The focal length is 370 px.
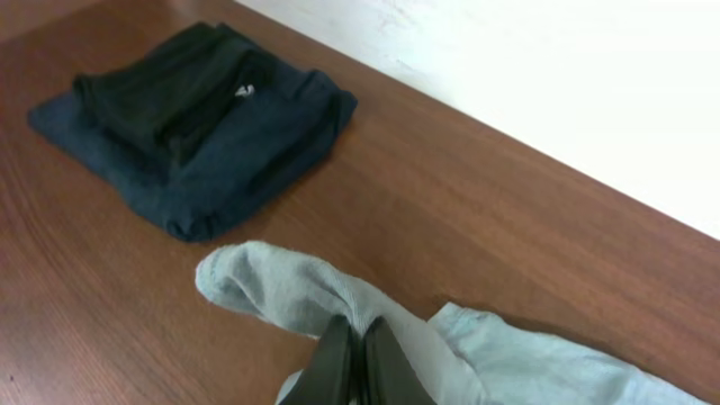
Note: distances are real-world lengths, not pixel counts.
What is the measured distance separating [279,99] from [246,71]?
0.152 feet

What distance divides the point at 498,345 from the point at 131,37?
0.647m

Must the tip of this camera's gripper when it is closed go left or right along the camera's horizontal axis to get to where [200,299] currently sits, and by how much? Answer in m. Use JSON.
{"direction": "left", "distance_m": 0.135}

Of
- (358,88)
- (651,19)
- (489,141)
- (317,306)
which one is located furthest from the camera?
(358,88)

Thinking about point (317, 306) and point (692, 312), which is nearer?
point (317, 306)

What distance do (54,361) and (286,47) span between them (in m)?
0.453

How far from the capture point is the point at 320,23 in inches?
20.26

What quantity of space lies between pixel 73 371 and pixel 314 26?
48.5cm

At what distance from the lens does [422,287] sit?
321 mm

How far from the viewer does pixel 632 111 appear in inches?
12.69

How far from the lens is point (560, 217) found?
360 millimetres

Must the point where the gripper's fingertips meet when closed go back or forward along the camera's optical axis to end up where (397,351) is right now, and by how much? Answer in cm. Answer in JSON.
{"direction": "back", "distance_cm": 2.3}

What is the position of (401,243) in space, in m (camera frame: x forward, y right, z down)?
(0.346, 0.042, 0.040)

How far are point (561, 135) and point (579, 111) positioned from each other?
3.4 cm

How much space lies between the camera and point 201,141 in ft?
1.204

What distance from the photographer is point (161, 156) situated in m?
0.349

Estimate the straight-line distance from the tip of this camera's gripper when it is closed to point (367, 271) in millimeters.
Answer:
237

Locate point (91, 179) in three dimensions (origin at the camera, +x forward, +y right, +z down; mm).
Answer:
(392, -287, -24)

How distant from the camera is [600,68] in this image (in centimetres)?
31.7

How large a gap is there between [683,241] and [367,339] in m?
0.405

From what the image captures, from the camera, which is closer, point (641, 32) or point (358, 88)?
point (641, 32)

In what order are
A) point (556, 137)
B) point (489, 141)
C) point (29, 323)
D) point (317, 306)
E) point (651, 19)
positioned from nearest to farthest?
point (317, 306), point (651, 19), point (29, 323), point (556, 137), point (489, 141)

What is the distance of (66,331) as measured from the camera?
30.0 centimetres

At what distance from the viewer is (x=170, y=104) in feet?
1.191

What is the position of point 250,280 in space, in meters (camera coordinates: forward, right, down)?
(0.108, -0.031, 0.023)

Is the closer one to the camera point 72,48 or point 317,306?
point 317,306

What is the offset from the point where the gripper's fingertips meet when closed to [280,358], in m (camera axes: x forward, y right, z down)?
(0.193, -0.060, 0.089)
